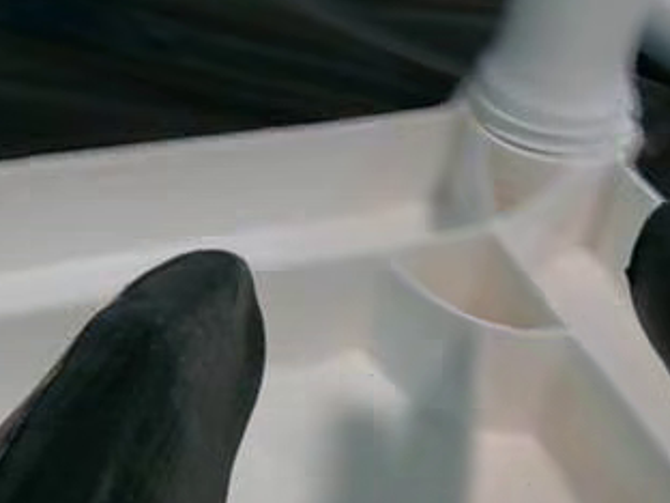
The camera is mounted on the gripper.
From this vantage point, how far off is the fitted leg at <557, 93>?
Answer: 20.2 centimetres.
From the camera's point of view, which is nearer: the point at <432, 480> or the point at <168, 76>?
Answer: The point at <432, 480>.
At what distance from the camera does the point at <327, 420> appear?
Answer: 19.2 centimetres.
Find the depth of the point at <314, 493>.
Answer: 17.9 centimetres.
